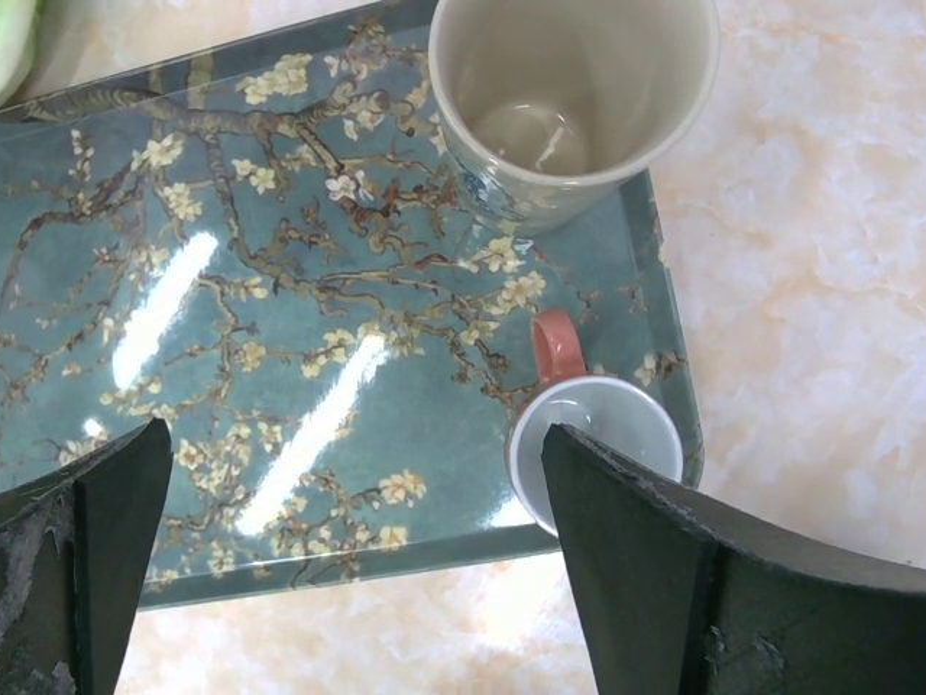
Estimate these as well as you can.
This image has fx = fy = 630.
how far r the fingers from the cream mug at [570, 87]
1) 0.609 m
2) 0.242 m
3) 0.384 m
2)
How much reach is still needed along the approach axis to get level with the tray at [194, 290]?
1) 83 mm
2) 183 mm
2)
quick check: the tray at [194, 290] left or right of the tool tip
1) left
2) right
1)
